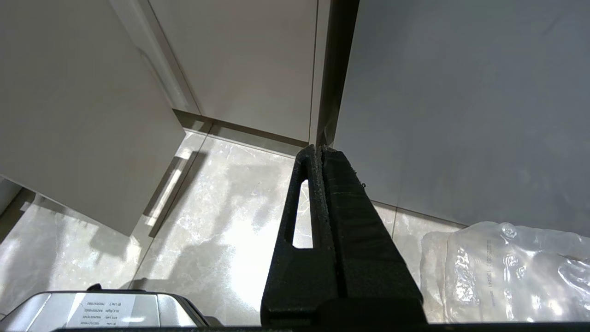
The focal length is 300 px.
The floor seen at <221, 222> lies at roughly seventy-nine centimetres from the camera.
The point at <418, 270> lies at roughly seventy-five centimetres from the camera.
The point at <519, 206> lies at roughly fifty-six centimetres from the camera.
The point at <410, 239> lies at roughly seventy-eight centimetres from the camera.
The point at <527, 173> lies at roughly forty-eight centimetres from the camera.
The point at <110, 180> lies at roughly fifty-eight centimetres from the camera.
